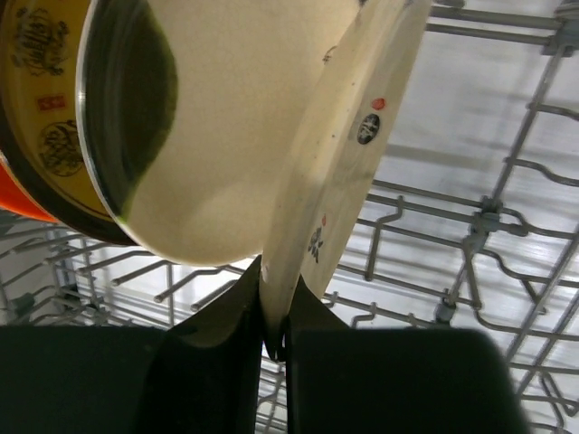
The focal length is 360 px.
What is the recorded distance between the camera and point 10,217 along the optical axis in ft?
0.981

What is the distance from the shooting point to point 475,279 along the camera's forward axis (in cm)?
25.7

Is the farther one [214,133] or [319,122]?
[214,133]

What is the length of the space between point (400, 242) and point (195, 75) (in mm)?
187

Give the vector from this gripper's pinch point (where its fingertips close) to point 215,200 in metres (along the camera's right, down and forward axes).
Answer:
(-0.029, -0.026, 0.018)

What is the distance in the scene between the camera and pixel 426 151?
23.1 centimetres

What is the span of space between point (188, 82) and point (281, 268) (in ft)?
0.285

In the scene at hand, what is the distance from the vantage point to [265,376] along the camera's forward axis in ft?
1.103

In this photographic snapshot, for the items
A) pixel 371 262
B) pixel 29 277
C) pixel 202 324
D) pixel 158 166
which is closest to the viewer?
pixel 202 324

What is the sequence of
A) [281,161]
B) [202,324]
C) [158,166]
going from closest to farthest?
[202,324]
[158,166]
[281,161]

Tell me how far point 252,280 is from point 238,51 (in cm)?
9.5

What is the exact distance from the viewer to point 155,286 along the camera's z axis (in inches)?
13.43

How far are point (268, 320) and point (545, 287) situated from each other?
0.243 meters

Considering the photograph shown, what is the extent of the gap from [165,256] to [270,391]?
24.8 cm

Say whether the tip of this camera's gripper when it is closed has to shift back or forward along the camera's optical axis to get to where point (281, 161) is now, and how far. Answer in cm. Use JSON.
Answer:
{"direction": "forward", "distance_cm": 4.2}

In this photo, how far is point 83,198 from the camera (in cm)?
15.8

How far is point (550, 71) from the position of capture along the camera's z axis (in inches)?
7.40

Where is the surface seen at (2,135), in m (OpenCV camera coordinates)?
(-0.100, -0.030, 0.122)

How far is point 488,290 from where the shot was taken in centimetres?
26.2

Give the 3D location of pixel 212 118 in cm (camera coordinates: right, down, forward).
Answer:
(-3.3, -4.3, 15.2)

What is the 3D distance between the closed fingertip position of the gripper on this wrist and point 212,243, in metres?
0.036

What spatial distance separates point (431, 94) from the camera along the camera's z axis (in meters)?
0.216

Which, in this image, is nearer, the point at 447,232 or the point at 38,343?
the point at 38,343

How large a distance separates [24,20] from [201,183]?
0.270ft

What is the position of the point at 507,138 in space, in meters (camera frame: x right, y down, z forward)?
(0.134, -0.050, 0.215)

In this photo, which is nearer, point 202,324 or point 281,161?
point 202,324

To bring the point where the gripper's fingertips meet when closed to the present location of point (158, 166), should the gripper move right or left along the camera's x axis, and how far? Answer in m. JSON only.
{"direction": "left", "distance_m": 0.046}
